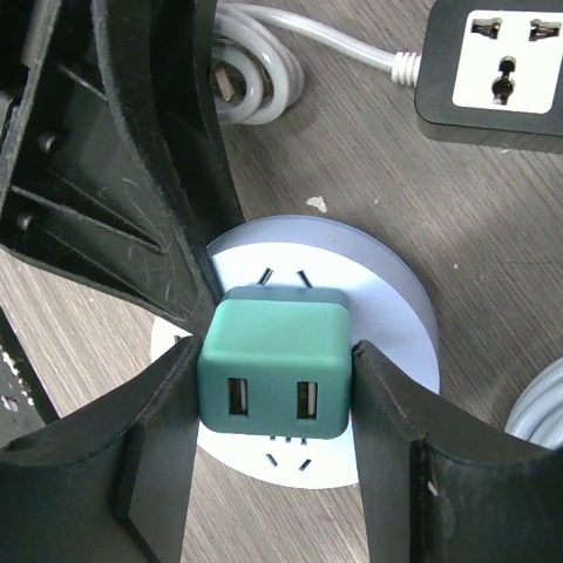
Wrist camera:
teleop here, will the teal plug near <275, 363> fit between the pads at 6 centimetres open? Yes
